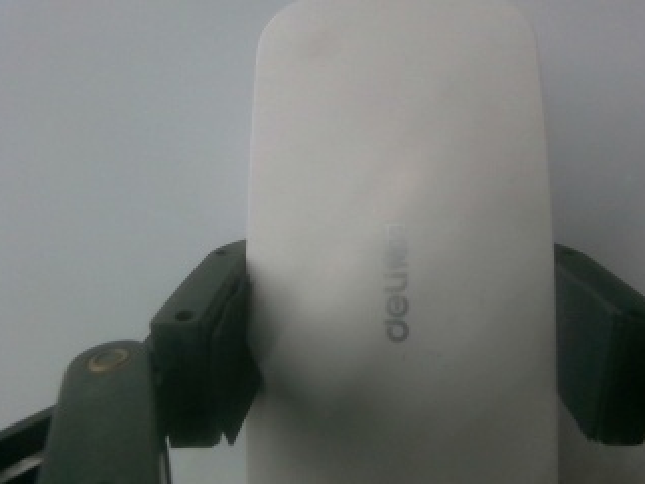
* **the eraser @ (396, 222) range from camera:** 0.088 meters
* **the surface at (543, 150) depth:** 0.087 meters
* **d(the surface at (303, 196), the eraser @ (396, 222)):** 0.020 meters
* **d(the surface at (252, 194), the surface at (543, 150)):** 0.061 meters
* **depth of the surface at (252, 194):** 0.093 meters
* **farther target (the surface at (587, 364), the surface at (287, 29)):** The surface at (287, 29)
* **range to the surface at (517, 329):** 0.083 meters
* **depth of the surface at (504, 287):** 0.084 meters
